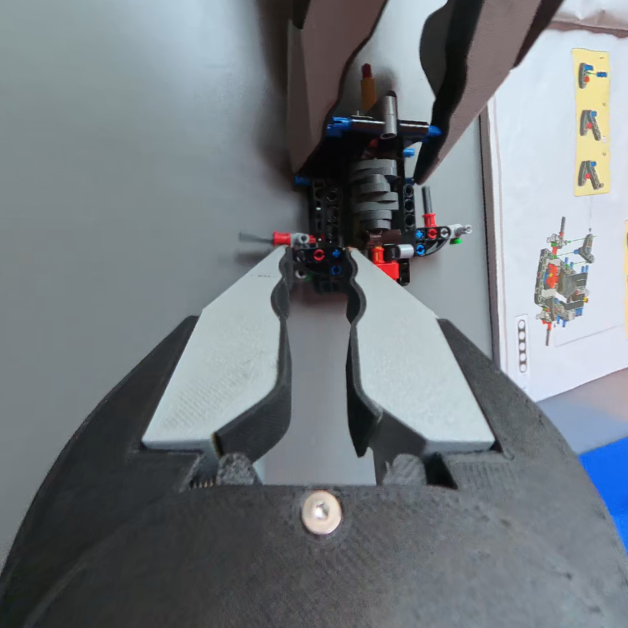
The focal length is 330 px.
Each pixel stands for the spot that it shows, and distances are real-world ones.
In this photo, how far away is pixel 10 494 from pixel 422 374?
0.183 metres

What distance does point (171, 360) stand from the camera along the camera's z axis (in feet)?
0.270

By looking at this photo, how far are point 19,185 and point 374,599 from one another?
0.178 metres

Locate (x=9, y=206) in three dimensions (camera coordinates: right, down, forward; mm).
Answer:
(-123, -45, 133)

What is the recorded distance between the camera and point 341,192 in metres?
0.167

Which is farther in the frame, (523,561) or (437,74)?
(437,74)

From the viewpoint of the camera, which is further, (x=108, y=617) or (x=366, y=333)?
(x=366, y=333)

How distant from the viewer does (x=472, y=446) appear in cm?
6.5

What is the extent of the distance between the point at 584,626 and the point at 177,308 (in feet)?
0.522

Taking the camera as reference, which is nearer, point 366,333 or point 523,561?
point 523,561

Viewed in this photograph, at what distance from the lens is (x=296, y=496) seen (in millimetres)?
55

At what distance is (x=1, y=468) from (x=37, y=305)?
0.071 meters

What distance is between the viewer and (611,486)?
0.244 metres

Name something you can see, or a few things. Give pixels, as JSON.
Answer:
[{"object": "red-and-grey pin assembly", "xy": [287, 238]}]

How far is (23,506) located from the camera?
6.17 inches

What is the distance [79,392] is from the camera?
0.508 feet

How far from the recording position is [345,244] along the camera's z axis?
0.172 metres

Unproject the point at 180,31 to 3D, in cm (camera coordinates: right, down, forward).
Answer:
(-6.0, -12.9, 14.0)
